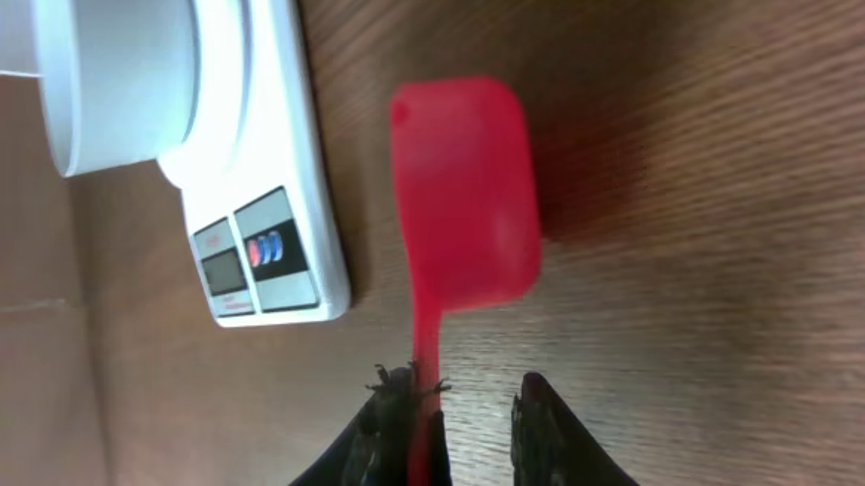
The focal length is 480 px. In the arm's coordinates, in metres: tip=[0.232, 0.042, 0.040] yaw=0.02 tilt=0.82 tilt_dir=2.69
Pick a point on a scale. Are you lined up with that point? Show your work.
Scale: pixel (243, 165)
Spot straight below the gripper: (604, 331)
Error right in the picture ≈ -0.183 m
Error up in the picture ≈ 0.046 m
Picture right, in the arm's axes = (cos(yaw), sin(yaw)) = (cos(0.02), sin(0.02)) = (1.000, 0.020)
Picture up, in the arm's axes = (-sin(yaw), cos(yaw)) = (-0.020, 1.000)
Move = error right × picture right + error up × picture up = -0.183 × (1.000, 0.020) + 0.046 × (-0.020, 1.000) = (-0.184, 0.042) m
New position = tip + move = (0.232, 0.042) + (-0.184, 0.042) = (0.048, 0.084) m
Length of the move = √((-0.184)² + 0.042²) = 0.189 m
Lined up (within 0.02 m)? 0.189 ≥ 0.02, so no
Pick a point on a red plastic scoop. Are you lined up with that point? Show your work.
Red plastic scoop: pixel (480, 241)
Spot straight below the gripper: (604, 331)
Error right in the picture ≈ -0.005 m
Error up in the picture ≈ 0.029 m
Picture right, in the arm's axes = (cos(yaw), sin(yaw)) = (cos(0.02), sin(0.02)) = (1.000, 0.020)
Picture up, in the arm's axes = (-sin(yaw), cos(yaw)) = (-0.020, 1.000)
Move = error right × picture right + error up × picture up = -0.005 × (1.000, 0.020) + 0.029 × (-0.020, 1.000) = (-0.006, 0.029) m
New position = tip + move = (0.232, 0.042) + (-0.006, 0.029) = (0.226, 0.071) m
Length of the move = √((-0.006)² + 0.029²) = 0.030 m
Lined up (within 0.02 m)? 0.030 ≥ 0.02, so no
